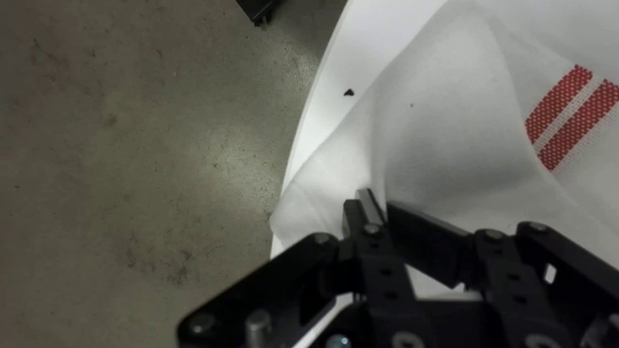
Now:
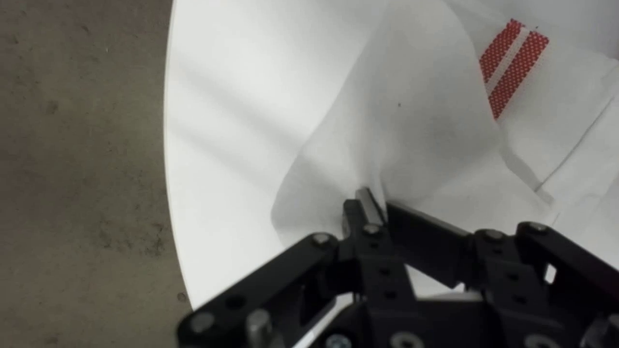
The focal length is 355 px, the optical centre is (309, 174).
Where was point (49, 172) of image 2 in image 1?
[93, 182]
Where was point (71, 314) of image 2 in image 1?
[78, 330]
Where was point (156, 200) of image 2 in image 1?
[189, 227]
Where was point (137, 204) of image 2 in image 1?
[170, 227]
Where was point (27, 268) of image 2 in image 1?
[48, 274]
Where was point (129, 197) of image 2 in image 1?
[164, 219]
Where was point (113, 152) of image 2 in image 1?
[158, 171]
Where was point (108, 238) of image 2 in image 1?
[134, 257]
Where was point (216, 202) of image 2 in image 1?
hidden
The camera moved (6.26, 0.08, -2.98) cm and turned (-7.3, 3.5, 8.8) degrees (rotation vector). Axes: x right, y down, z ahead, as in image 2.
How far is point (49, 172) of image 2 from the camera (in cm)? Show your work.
Match in image 1: (93, 182)
Lens distortion: small
Without the rotation = (93, 182) rotated by (7.3, -3.5, -8.8) degrees = (63, 172)
Shift in x = 63 - 49 = 14 px
Pixels from centre = 63 - 309 = -246 px
Depth = (focal length * move right - pixels from centre * move ahead) / shift = (355 * 6.26 - (-246) * (-2.98)) / 14 = (2222.3 - 733.08) / 14 = 1489.22 / 14 = 106.4 cm
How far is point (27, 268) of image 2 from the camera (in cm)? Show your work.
Match in image 1: (48, 274)
Lens distortion: small
Without the rotation = (48, 274) rotated by (7.3, -3.5, -8.8) degrees = (39, 271)
Shift in x = 39 - 27 = 12 px
Pixels from centre = 39 - 309 = -270 px
Depth = (focal length * move right - pixels from centre * move ahead) / shift = (355 * 6.26 - (-270) * (-2.98)) / 12 = (2222.3 - 804.6) / 12 = 1417.7 / 12 = 118.1 cm
